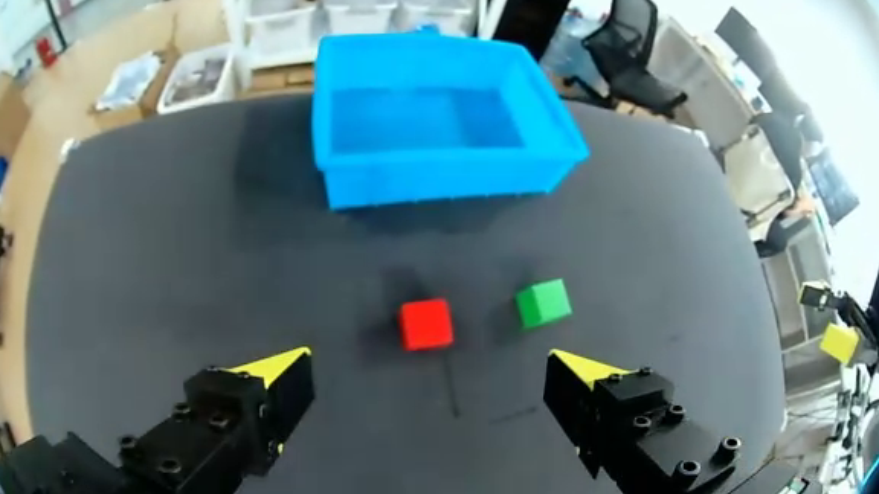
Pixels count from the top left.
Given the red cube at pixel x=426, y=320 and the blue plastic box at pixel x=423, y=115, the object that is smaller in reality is the red cube.
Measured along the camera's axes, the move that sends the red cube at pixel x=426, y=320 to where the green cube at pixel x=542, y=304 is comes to 8.9 cm right, 0.4 cm up and 2.3 cm forward.
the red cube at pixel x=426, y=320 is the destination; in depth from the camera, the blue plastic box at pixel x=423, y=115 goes closer
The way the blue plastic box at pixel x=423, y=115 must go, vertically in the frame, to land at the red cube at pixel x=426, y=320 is down.
